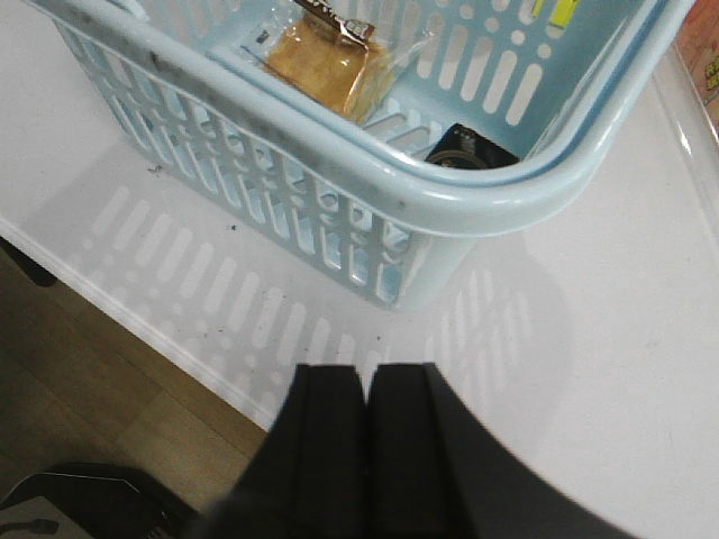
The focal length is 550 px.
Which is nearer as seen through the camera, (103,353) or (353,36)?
(353,36)

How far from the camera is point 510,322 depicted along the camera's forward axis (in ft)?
1.200

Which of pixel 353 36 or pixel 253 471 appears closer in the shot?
pixel 253 471

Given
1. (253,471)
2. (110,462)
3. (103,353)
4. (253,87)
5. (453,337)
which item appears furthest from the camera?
(103,353)

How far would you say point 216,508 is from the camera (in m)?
0.071

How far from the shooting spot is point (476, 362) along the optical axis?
352 millimetres

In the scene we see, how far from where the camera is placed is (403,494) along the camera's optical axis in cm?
7.7

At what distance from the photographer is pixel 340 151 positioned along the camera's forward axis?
18.8 centimetres

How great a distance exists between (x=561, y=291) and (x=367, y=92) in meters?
0.190

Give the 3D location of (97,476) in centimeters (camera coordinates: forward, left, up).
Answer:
(101.5, 47.0, -40.0)

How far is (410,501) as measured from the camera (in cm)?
7.5

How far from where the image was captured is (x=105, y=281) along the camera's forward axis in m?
0.362

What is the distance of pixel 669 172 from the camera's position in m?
0.429

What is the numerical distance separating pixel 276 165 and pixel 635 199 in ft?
0.951

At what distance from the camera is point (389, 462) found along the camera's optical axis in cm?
8.3

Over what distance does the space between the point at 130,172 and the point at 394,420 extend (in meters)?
0.362

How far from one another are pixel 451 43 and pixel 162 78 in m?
0.238

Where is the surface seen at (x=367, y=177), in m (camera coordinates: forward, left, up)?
(0.186, -0.004, 0.026)

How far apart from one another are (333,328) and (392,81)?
7.57 inches

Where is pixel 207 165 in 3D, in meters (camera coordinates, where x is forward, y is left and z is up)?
(0.337, 0.090, 0.055)

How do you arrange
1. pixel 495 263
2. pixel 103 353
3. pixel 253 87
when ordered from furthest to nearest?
pixel 103 353, pixel 495 263, pixel 253 87

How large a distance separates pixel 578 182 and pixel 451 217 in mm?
48

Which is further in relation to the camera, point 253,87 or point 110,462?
point 110,462
